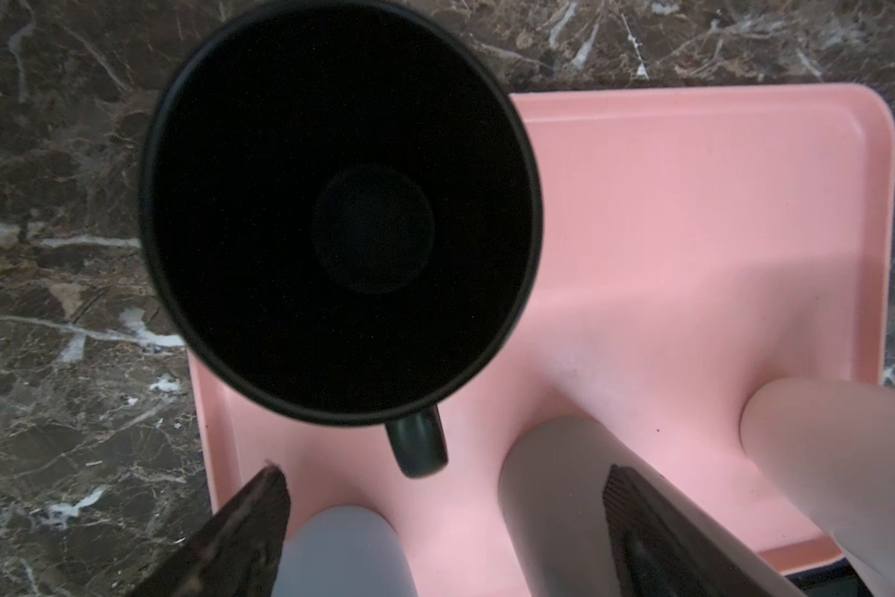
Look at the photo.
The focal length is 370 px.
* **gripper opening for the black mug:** 8.8 cm
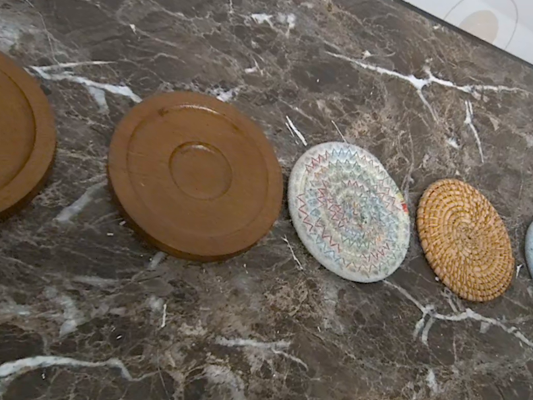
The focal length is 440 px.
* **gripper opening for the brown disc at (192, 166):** 10.7 cm
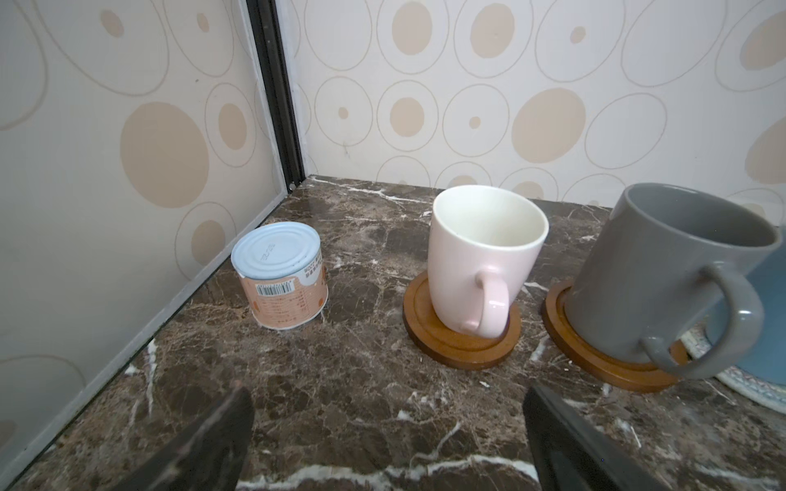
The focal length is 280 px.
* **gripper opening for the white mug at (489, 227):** 7.2 cm
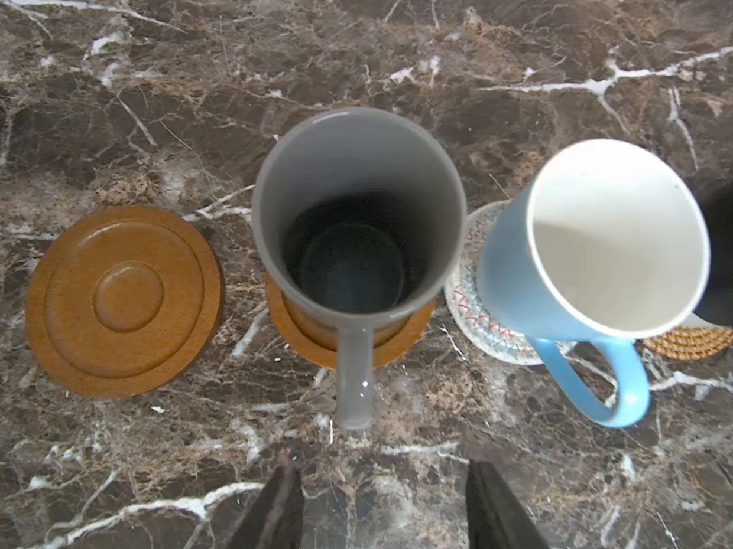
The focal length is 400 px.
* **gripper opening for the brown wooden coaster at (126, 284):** 11.0 cm
